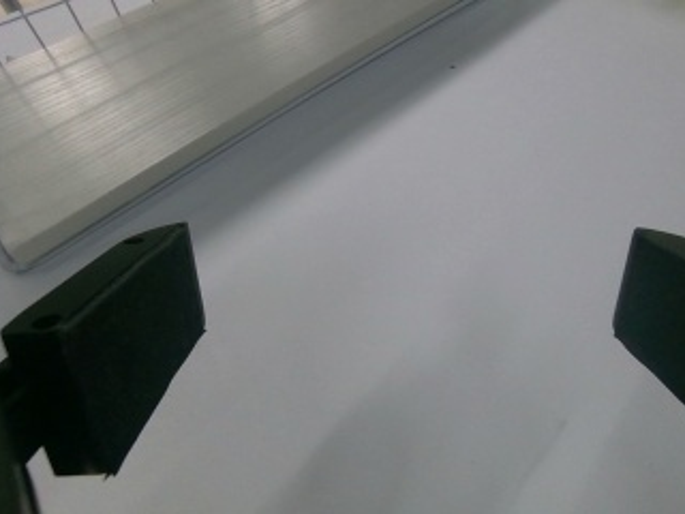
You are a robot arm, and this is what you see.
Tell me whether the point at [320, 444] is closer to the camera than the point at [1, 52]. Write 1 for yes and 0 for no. 1
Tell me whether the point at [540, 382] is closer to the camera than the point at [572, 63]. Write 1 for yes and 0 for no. 1
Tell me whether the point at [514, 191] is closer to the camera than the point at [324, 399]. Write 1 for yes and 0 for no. 0
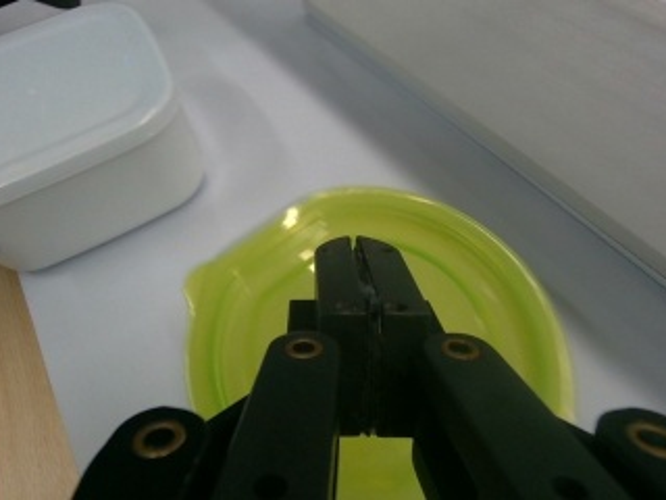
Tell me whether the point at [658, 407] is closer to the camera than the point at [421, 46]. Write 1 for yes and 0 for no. 1
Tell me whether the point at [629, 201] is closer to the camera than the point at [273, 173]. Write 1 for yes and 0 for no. 1
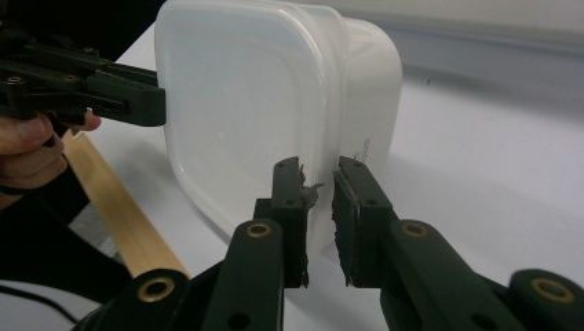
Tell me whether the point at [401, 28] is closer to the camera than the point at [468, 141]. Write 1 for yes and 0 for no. 0
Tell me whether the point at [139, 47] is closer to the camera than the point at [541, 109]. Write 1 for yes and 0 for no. 0
